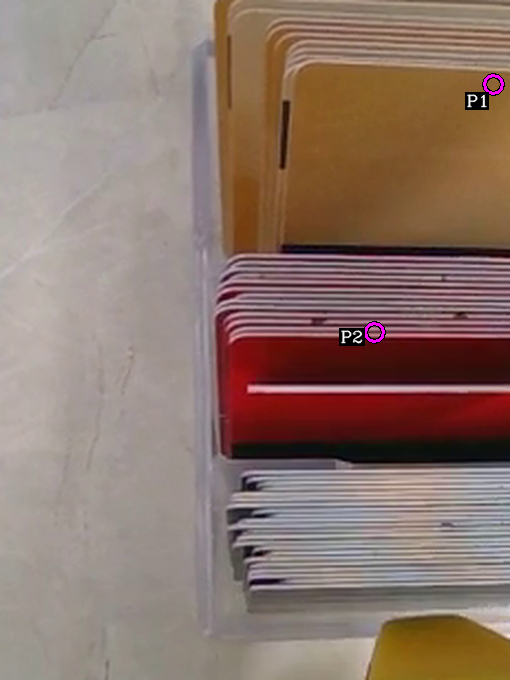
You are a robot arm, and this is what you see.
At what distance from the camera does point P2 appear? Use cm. 13.3
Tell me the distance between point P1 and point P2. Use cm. 4.0
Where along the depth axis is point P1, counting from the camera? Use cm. 12.3
